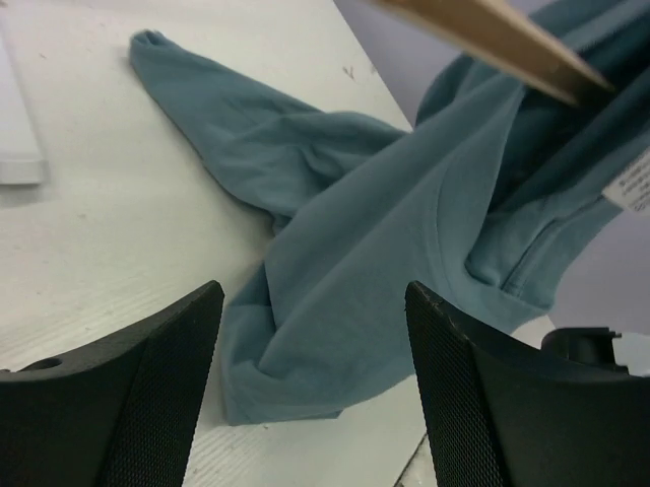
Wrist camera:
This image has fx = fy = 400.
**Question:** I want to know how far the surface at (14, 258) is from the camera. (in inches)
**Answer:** 9.4 inches

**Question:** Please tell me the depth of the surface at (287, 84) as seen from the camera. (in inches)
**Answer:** 20.1 inches

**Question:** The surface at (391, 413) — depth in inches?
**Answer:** 15.0 inches

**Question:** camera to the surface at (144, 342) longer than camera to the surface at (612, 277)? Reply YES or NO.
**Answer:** NO

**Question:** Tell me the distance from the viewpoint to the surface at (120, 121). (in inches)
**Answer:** 12.9 inches

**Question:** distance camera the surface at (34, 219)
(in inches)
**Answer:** 10.0 inches

